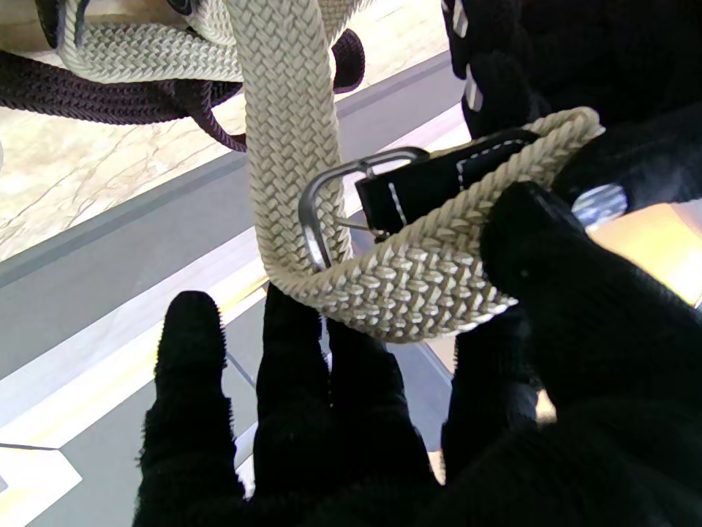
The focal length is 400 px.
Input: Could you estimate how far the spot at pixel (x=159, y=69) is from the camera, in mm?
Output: 189 millimetres
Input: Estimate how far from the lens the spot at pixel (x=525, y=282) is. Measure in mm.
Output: 72 millimetres
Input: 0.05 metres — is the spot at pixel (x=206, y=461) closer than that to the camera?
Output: no
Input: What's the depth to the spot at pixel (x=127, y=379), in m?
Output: 0.346 metres
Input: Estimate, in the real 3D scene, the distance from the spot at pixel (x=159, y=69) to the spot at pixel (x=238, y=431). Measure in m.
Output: 0.294 metres
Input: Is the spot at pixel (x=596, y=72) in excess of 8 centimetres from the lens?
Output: yes
